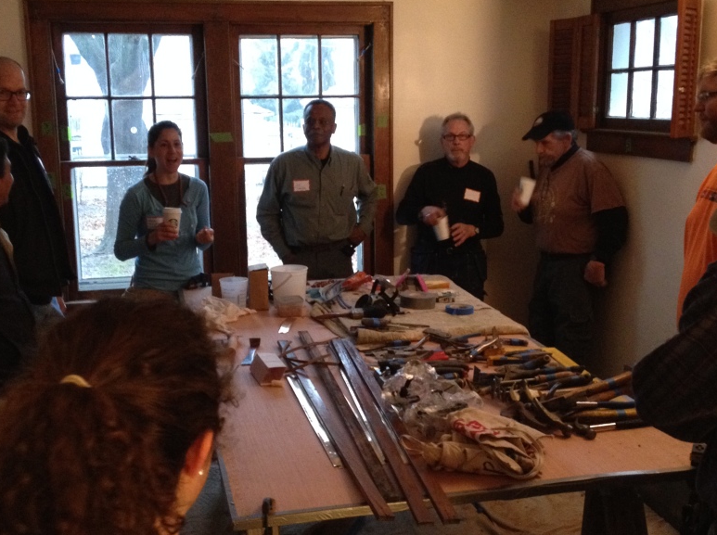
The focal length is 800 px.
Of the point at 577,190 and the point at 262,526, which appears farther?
the point at 577,190

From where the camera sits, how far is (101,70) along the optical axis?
449 centimetres

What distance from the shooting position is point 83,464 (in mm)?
820

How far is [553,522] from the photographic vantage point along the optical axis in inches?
121

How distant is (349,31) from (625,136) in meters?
1.71

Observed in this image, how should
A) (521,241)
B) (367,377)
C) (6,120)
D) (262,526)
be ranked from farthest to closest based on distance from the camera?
(521,241) → (6,120) → (367,377) → (262,526)

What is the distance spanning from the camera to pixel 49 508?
813 mm

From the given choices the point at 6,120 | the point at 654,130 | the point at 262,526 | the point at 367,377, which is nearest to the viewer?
the point at 262,526

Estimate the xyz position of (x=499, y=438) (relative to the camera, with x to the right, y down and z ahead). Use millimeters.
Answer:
(318, 385, 1798)

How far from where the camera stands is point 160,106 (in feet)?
15.0

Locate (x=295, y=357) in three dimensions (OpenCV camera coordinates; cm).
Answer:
(-21, 30, 262)

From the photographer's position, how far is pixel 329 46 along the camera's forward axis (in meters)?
4.75

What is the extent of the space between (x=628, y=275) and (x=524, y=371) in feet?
7.04

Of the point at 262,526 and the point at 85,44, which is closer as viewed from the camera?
the point at 262,526

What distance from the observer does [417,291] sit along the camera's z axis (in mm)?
3330

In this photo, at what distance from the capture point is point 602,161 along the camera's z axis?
4451mm

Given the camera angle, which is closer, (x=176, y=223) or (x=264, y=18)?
(x=176, y=223)

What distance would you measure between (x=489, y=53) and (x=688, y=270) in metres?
2.54

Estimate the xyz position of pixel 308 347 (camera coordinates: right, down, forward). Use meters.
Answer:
(-0.17, 0.27, 2.68)

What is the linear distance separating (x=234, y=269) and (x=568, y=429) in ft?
10.1

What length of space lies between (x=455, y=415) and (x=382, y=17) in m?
3.32

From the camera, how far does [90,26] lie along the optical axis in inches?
174

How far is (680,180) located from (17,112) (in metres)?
2.99
